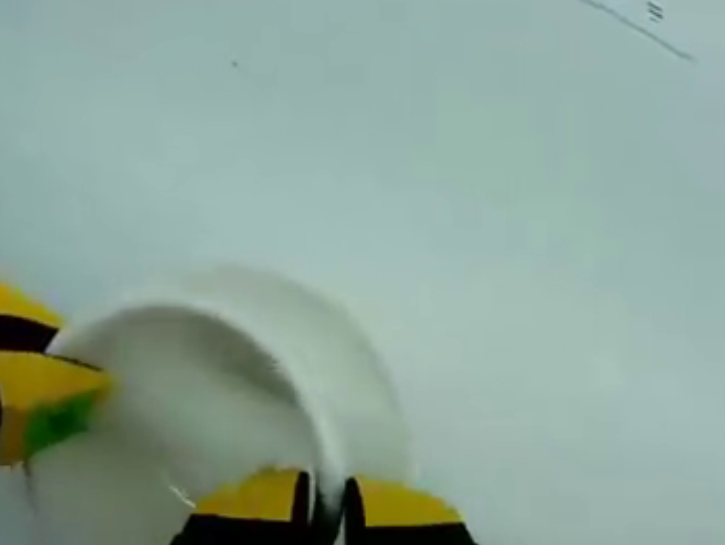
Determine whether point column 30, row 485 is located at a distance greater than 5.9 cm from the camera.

yes

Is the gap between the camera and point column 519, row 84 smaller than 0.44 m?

yes

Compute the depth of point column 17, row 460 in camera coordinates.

It's 8 cm away.

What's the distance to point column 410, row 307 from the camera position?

Close to 19 cm.

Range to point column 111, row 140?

Close to 21 cm.

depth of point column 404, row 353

Somewhere near 18 cm.

